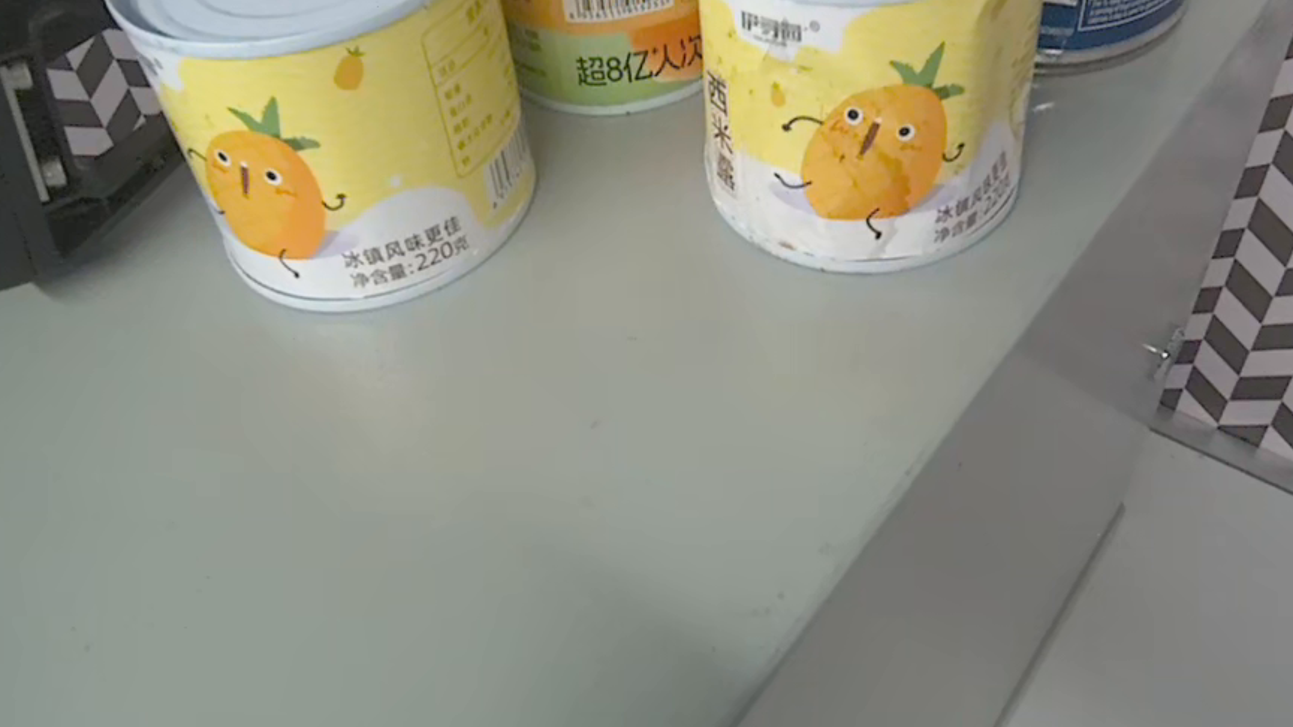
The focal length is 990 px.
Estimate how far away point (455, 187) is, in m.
0.21
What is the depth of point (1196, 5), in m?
0.28
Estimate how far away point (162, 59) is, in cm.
18.7
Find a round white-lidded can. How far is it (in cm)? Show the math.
Position in the image: (304, 0)
Edge pixels: (187, 154), (499, 3)
Apparent size = √((499 - 187)² + (154 - 3)²) = 347 px
Physical size ≈ 6.8 cm
Depth = focal length × physical size / apparent size = 990 × 6.8 / 347 = 19.4 cm
